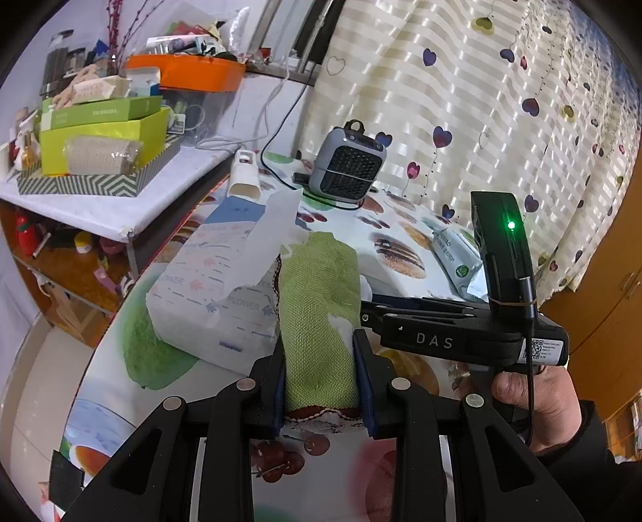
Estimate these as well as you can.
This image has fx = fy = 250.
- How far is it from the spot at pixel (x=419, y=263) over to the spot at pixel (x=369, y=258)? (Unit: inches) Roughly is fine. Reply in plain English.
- As the crow flies, the spot at pixel (x=419, y=263) to the spot at pixel (x=369, y=258) is 4 inches.
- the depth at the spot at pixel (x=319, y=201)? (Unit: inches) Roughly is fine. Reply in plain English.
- The estimated depth of the spot at pixel (x=319, y=201) from the camera is 17 inches.
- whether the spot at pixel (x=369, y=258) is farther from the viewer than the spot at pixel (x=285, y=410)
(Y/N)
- Y
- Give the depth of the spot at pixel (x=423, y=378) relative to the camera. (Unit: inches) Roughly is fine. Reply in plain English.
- Relative to the camera, the spot at pixel (x=423, y=378) sits at a depth of 9 inches.
